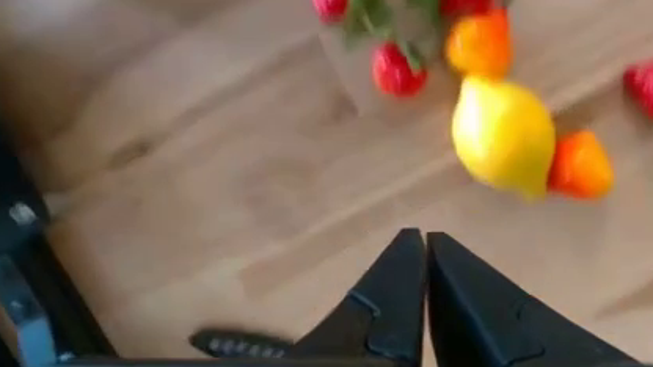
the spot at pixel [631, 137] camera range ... 23.5 cm
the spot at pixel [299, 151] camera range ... 25.9 cm
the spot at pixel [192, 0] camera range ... 25.3 cm
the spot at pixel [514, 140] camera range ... 20.8 cm
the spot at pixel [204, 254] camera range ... 27.7 cm
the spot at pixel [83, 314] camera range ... 28.6 cm
